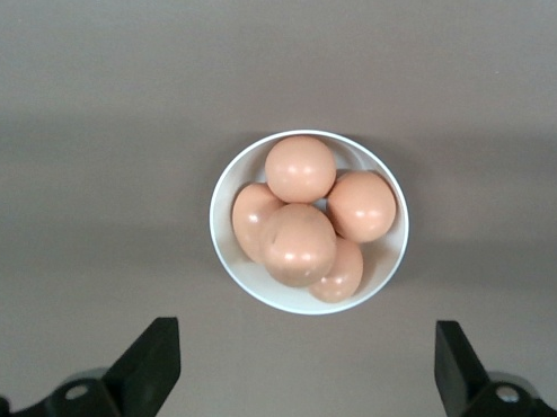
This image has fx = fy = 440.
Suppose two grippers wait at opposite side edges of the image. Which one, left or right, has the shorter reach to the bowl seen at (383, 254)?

Right

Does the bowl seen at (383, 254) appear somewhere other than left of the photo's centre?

Yes

